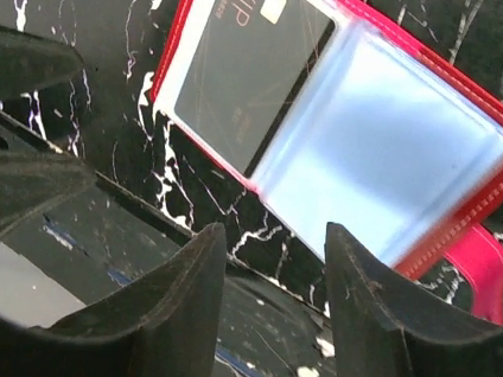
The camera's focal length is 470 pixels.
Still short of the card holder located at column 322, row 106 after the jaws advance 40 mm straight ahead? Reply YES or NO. YES.
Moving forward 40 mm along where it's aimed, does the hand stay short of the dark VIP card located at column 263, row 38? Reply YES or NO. YES.
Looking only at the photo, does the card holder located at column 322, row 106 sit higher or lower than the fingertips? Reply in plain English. In the photo, the card holder located at column 322, row 106 appears higher than the fingertips.
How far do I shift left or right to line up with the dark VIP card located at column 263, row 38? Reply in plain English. About 5 mm left, I think.
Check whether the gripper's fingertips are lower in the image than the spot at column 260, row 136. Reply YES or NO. YES.
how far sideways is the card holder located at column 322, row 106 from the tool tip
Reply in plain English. Something like 19 mm right.
